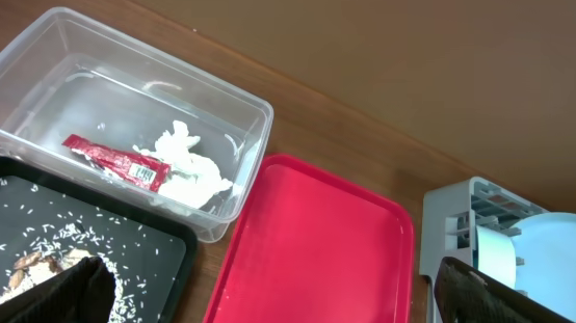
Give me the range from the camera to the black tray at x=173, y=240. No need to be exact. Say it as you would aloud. Four hundred fifty-one millimetres
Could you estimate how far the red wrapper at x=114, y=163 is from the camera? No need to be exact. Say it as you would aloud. Four hundred twenty-eight millimetres
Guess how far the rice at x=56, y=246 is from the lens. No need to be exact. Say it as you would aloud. Three hundred ninety-six millimetres
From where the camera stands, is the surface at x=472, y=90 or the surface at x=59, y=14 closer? The surface at x=59, y=14
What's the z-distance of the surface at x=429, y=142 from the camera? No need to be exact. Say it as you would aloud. Seven hundred fourteen millimetres
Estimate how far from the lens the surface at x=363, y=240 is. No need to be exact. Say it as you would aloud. Five hundred sixty-three millimetres
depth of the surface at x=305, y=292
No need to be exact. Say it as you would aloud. Four hundred ninety-two millimetres
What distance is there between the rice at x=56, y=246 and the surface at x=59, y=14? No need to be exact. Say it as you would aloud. Two hundred ninety-three millimetres
